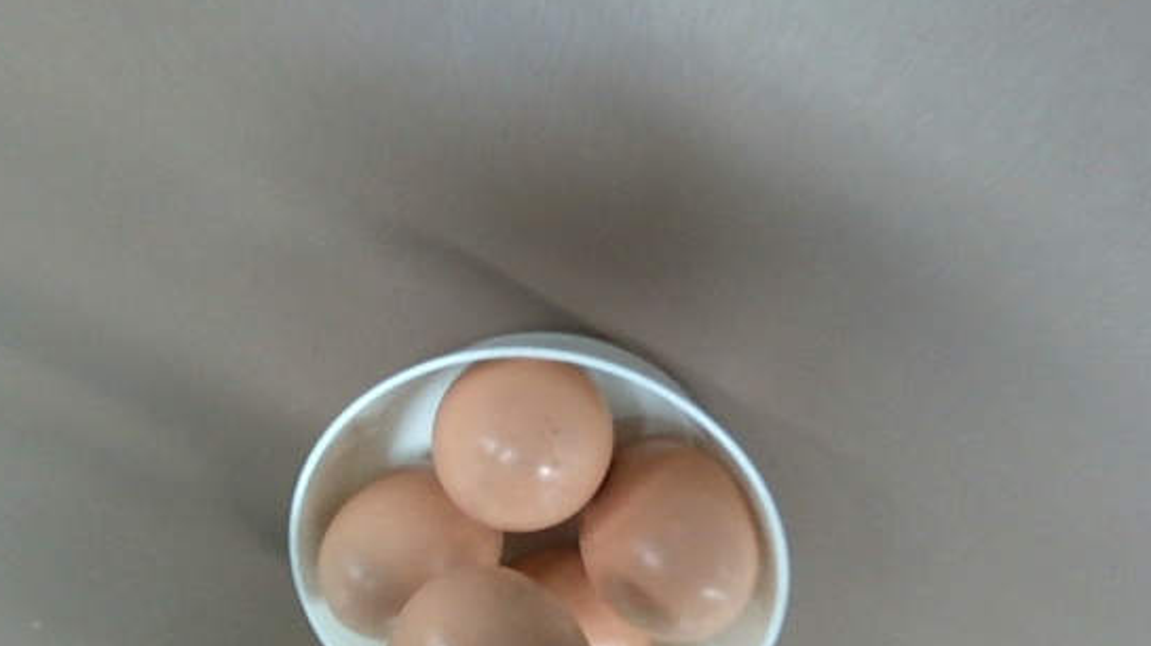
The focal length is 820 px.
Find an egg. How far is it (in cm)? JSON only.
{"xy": [524, 435], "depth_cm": 17.2}
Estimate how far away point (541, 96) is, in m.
0.19
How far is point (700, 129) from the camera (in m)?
0.19
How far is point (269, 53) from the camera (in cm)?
19.3
